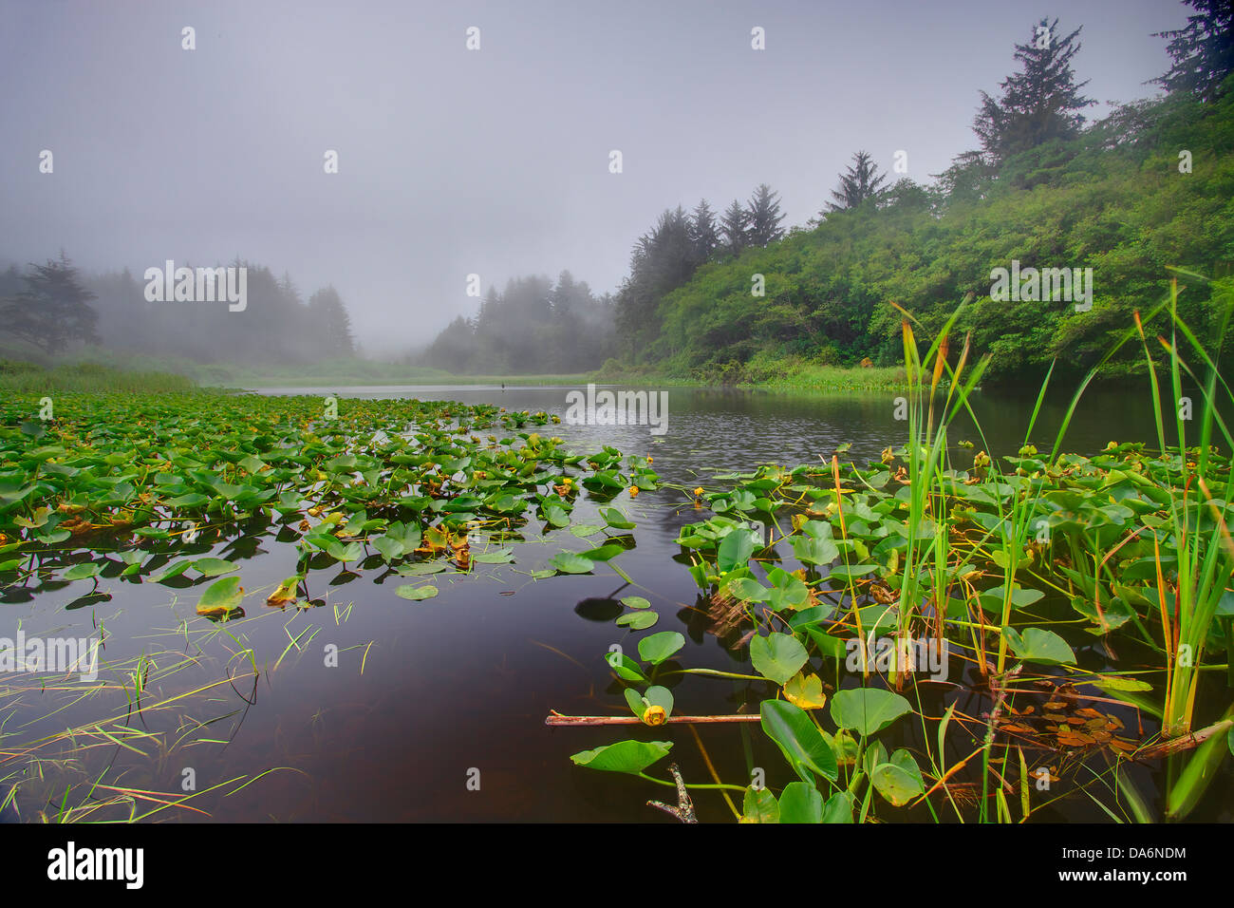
How far does the leaf at (x=624, y=756) lie from the point of view of this shot? Reply in plain English.
It's 1.4 m away.
